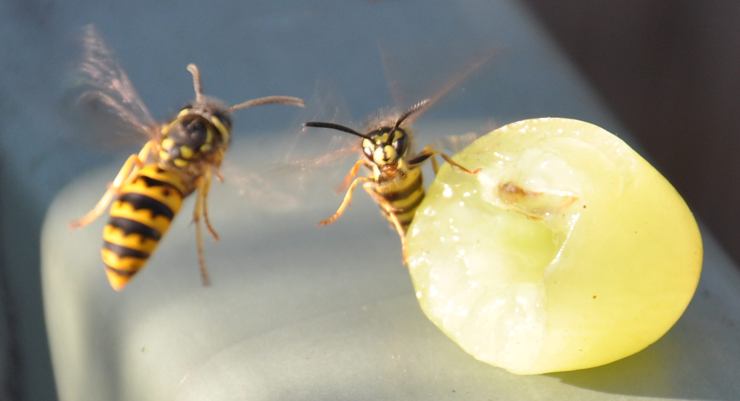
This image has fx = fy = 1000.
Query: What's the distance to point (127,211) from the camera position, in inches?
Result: 2.7
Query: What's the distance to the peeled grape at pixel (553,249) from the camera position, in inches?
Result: 2.6
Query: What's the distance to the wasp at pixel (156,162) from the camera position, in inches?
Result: 3.0
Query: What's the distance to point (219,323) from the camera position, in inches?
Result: 3.0
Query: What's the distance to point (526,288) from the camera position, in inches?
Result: 2.5
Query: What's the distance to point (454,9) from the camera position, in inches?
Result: 4.0
